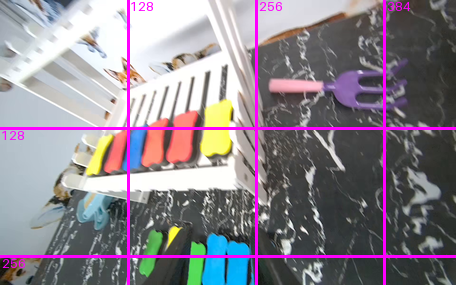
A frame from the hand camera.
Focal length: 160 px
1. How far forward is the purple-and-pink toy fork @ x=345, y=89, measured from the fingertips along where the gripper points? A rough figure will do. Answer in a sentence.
To be level with the purple-and-pink toy fork @ x=345, y=89, the gripper must still advance 9 inches.
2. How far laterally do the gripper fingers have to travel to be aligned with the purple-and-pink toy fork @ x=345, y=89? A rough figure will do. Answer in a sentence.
The lateral offset of the purple-and-pink toy fork @ x=345, y=89 from the gripper fingertips is 9 inches to the right.
